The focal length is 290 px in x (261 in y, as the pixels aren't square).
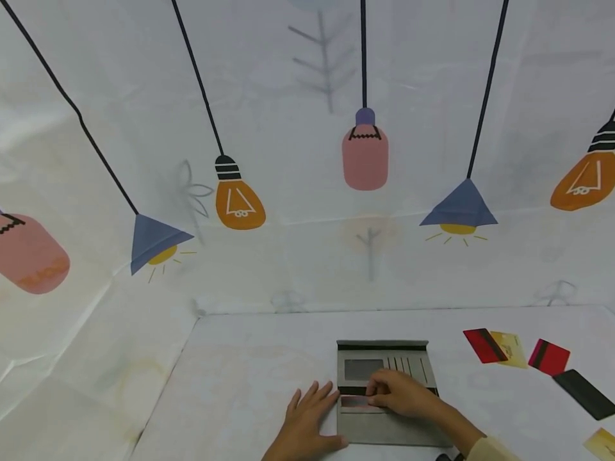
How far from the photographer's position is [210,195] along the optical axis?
57.4 cm

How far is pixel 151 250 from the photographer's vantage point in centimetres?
58.9

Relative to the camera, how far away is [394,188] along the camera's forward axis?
1.723 ft

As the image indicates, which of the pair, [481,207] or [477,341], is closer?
[481,207]

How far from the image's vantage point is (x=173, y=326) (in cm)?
69.2

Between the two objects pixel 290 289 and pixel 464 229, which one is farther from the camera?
pixel 290 289

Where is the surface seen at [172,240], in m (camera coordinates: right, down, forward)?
(-0.281, 0.022, 0.619)

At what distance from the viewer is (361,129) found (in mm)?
469

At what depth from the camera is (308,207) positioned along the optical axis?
56.4 centimetres

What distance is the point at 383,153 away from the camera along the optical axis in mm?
486

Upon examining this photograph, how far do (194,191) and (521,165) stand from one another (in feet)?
1.93

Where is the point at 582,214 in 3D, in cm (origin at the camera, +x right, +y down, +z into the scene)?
(51.0, -3.3, 53.4)

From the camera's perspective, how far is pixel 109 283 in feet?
1.68

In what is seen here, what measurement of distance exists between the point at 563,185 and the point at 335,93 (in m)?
0.43

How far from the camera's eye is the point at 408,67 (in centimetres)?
41.0

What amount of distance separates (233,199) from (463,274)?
52.2 cm

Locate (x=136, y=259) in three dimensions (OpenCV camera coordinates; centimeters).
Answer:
(-32.8, 6.2, 57.1)

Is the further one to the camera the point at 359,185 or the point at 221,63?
the point at 359,185

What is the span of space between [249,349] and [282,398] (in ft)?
0.52

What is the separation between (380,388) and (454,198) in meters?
0.42

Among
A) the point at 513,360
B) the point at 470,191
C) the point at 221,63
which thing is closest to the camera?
the point at 221,63

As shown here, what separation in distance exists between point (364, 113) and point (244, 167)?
22.6 centimetres

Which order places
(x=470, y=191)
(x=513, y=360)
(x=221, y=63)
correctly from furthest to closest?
(x=513, y=360) > (x=470, y=191) > (x=221, y=63)
